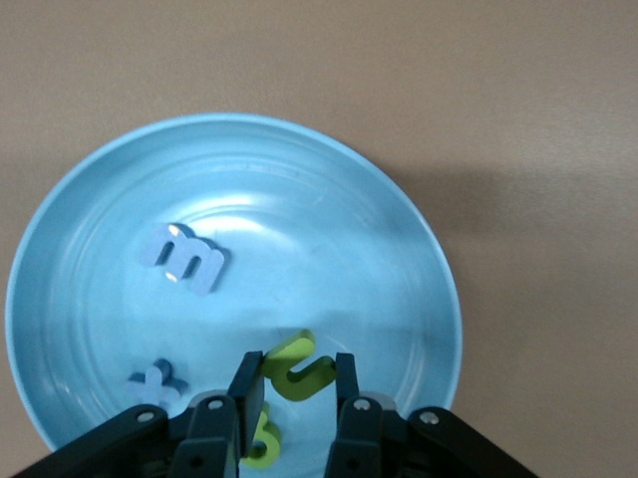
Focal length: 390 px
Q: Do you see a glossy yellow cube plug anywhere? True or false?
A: false
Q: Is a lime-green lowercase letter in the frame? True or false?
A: true
